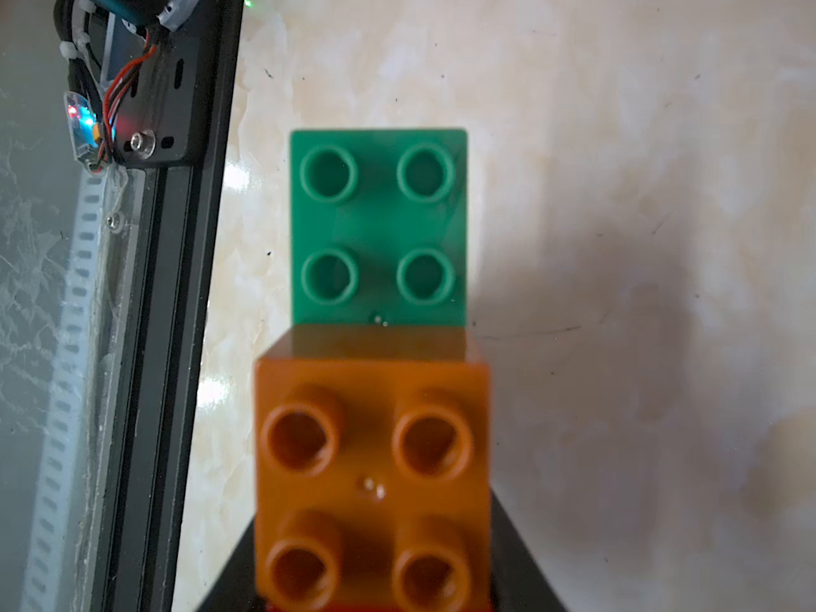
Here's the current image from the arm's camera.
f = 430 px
Question: Find the left/right offset of the orange brick at pixel column 372, row 398 relative to the tips of the gripper. No need to be exact. Write numbers in words.
Answer: Left two millimetres.

Question: vertical offset, wrist-cam image, gripper line to the orange brick at pixel column 372, row 398
No need to be exact. Write numbers in words.
Answer: Up forty-five millimetres.

Question: Please tell me the depth of the orange brick at pixel column 372, row 398 as seen from the camera. No need to be exact. Write numbers in words.
Answer: Fifty-eight millimetres.

